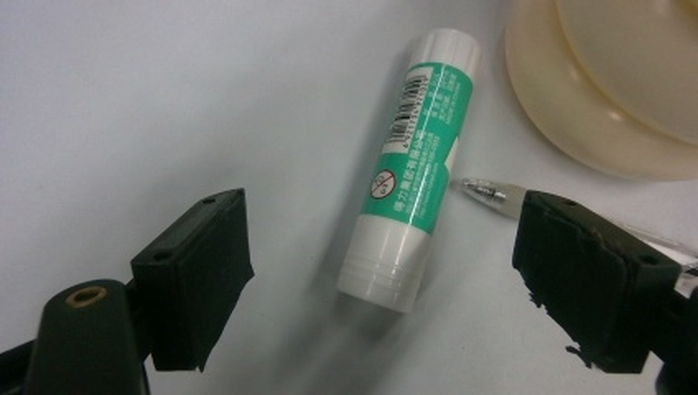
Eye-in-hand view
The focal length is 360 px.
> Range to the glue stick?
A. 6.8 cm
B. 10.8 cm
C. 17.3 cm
B
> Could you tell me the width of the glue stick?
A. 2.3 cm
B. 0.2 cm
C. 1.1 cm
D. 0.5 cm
A
